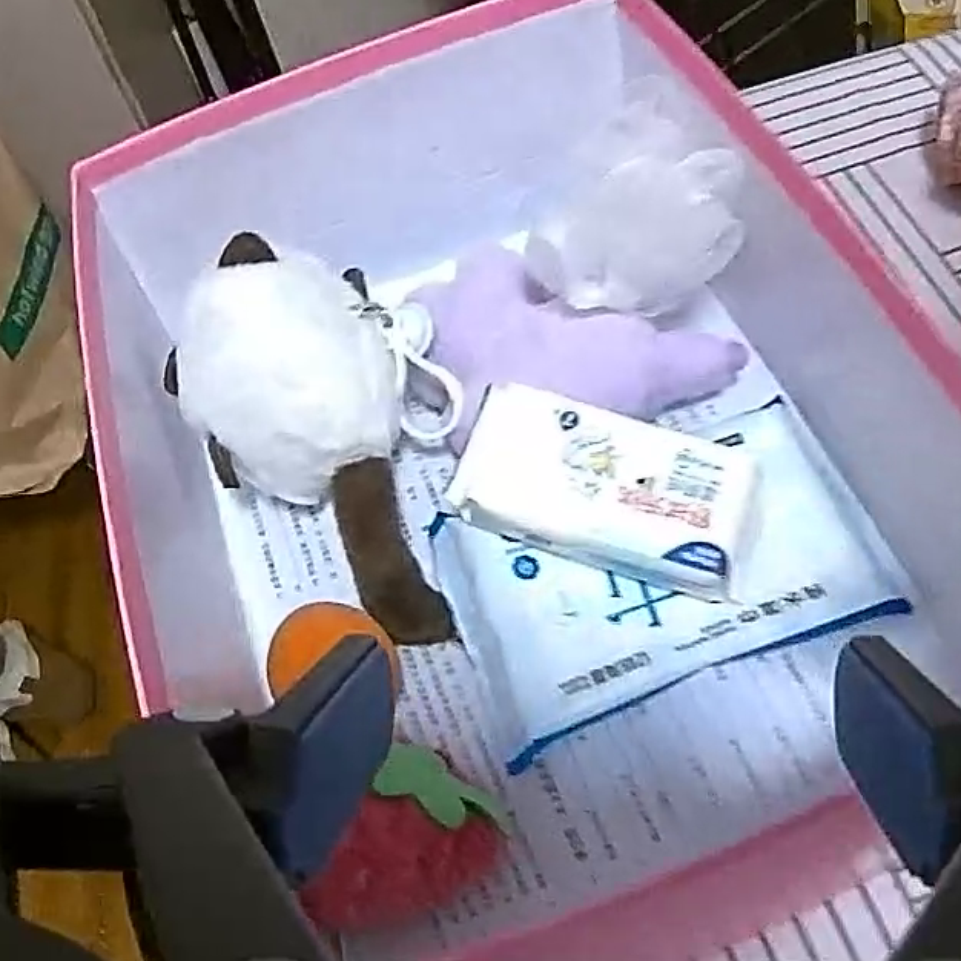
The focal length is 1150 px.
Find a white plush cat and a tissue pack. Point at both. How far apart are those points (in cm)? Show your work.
White plush cat: at (284, 390), depth ≈ 35.0 cm
Tissue pack: at (614, 505), depth ≈ 32.7 cm
Offset across the image ≈ 10.8 cm
Depth offset = 35.0 - 32.7 = 2.3 cm
Distance = sqrt(offset across the image^2 + depth offset^2) = sqrt(10.8^2 + 2.3^2) = 11.0 cm
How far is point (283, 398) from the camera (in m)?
0.350
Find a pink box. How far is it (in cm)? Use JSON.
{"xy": [960, 398], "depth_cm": 26.8}
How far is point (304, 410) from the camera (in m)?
0.351
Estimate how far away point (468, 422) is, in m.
0.375
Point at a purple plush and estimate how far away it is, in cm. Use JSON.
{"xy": [576, 344], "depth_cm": 37.5}
